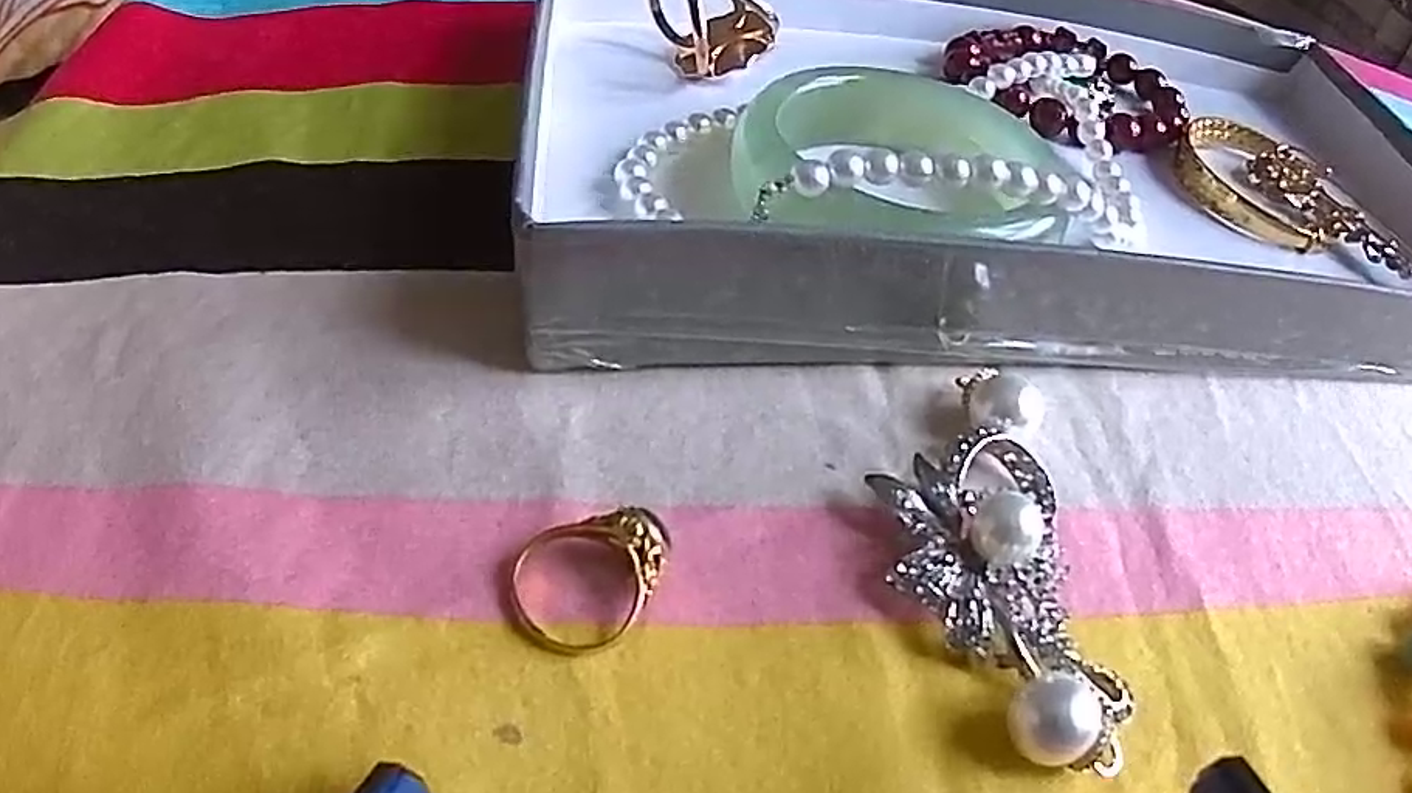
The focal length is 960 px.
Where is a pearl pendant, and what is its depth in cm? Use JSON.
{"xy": [1051, 720], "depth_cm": 13.0}
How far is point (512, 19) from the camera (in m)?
0.269
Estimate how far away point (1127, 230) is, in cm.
23.2
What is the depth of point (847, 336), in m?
0.175
